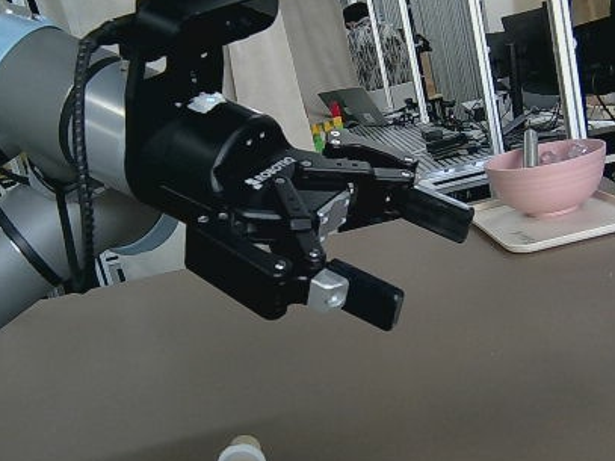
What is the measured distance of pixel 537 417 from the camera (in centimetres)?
57.8

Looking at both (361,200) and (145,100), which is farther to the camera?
(361,200)

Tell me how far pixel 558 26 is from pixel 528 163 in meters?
0.30

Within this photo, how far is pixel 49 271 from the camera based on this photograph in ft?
1.56

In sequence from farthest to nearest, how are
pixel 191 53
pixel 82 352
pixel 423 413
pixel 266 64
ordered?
pixel 266 64 → pixel 82 352 → pixel 423 413 → pixel 191 53

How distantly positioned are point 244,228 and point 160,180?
0.186 feet

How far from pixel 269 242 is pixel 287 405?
0.37 metres

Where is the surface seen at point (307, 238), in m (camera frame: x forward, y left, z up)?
(0.365, 0.000, -0.004)

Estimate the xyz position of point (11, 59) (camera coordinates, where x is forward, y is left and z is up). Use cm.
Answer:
(43.8, 18.3, 10.6)

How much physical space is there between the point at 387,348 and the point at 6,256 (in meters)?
0.44

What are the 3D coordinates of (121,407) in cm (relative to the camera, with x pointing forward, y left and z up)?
(80.4, 21.0, -20.1)

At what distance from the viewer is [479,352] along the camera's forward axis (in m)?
0.72

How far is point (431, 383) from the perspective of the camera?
680mm

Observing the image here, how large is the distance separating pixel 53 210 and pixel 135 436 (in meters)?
0.34

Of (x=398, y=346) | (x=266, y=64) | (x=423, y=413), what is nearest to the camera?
(x=423, y=413)

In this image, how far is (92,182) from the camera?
0.44 meters

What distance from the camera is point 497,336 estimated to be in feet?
2.44

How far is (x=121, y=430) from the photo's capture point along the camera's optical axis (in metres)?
0.75

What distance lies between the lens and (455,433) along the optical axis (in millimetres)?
585

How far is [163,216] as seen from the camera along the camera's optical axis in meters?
0.53

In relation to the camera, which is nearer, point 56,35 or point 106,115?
point 106,115

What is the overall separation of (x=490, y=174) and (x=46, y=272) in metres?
0.85

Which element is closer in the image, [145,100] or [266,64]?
[145,100]
